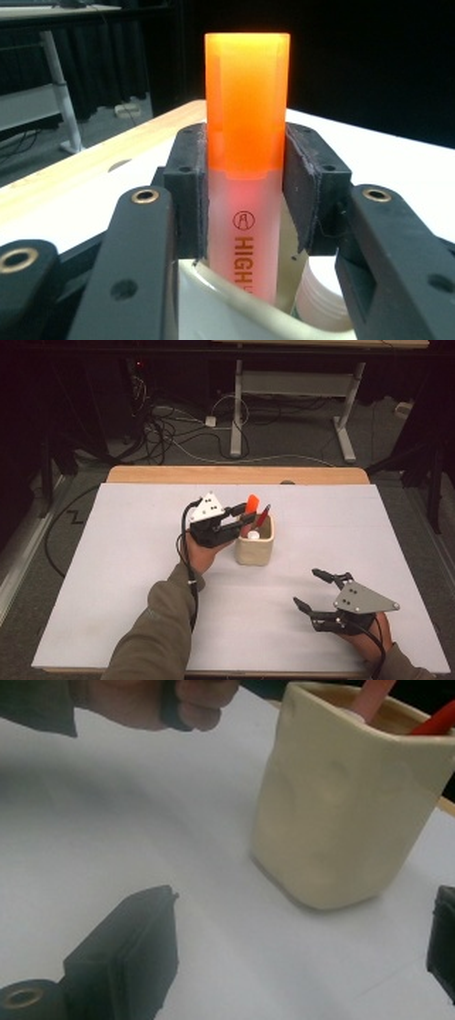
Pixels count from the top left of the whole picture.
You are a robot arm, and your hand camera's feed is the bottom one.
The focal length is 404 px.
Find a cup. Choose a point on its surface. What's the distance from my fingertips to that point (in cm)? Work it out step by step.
Where the fingertips would meet: pixel (302, 924), depth: about 11.2 cm
Cup: pixel (348, 810), depth: about 19.4 cm
Ahead = object depth - fingertip depth = 19.4 - 11.2 = 8.2 cm
Right of the fingertips: about 2.9 cm
Down from the fingertips: about -5.1 cm
Straight-line distance = sqrt(ahead^2 + right^2 + down^2) = sqrt(8.2^2 + 2.9^2 + (-5.1)^2) = 10.1 cm
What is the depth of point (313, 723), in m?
0.191
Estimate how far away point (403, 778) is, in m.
0.190
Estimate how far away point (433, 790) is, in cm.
21.0
